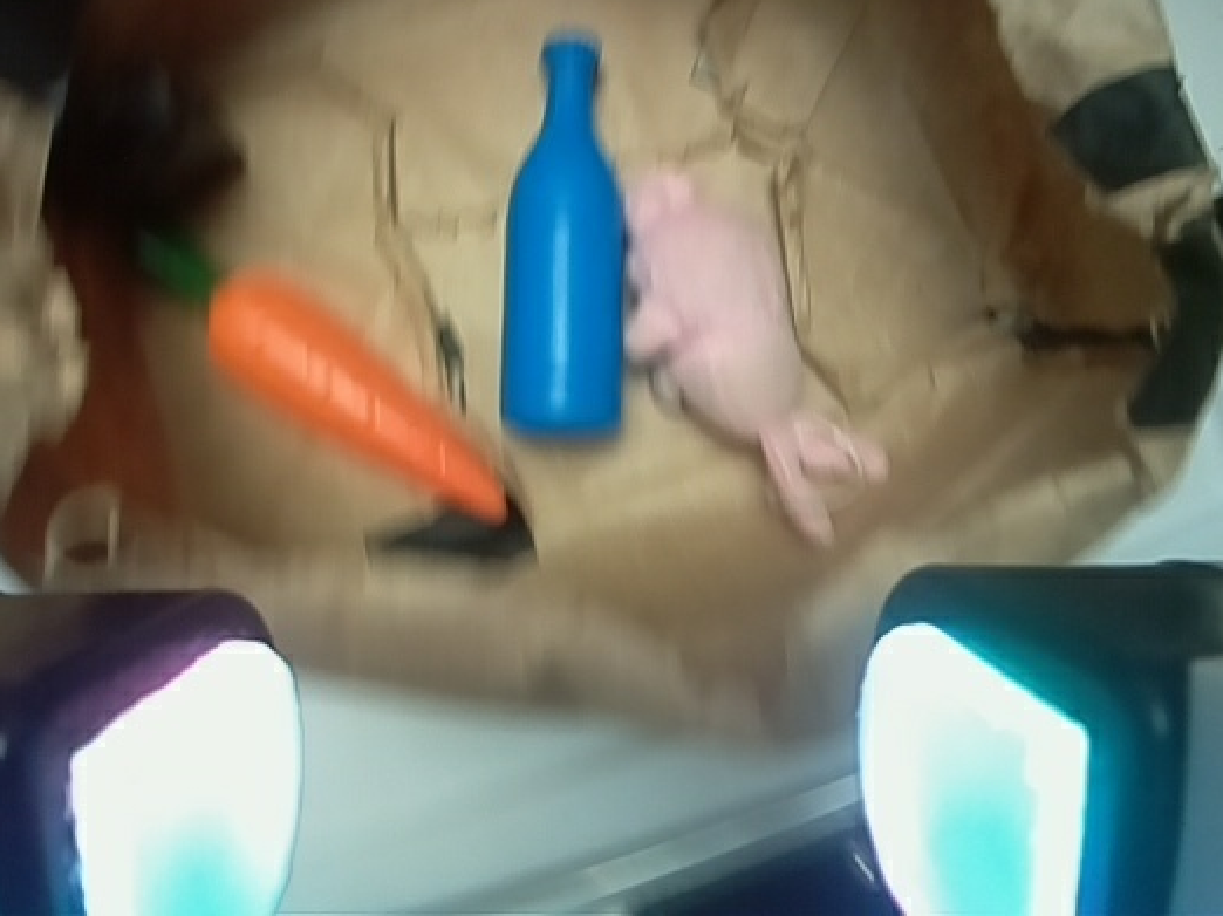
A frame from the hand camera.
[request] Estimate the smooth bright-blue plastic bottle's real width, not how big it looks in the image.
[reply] The smooth bright-blue plastic bottle is roughly 31 mm across.
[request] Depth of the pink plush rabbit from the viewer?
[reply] From the viewpoint of this photo, the pink plush rabbit is 200 mm away.
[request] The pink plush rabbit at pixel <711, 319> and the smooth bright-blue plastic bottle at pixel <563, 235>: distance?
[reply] The actual distance between the pink plush rabbit at pixel <711, 319> and the smooth bright-blue plastic bottle at pixel <563, 235> is close to 44 mm.
